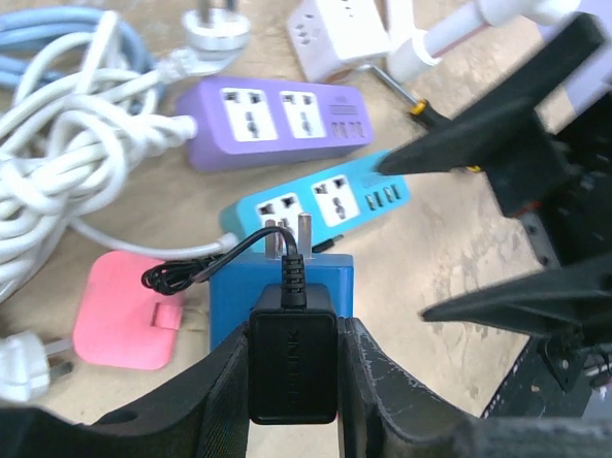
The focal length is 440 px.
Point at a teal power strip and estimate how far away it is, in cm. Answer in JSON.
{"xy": [346, 195], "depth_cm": 34.1}
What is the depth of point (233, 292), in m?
0.18
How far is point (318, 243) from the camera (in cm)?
32.5
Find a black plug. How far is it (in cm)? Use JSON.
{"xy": [291, 334], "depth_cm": 12.7}
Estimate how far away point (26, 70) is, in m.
0.23
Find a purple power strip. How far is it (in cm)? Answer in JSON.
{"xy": [272, 123], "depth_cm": 28.8}
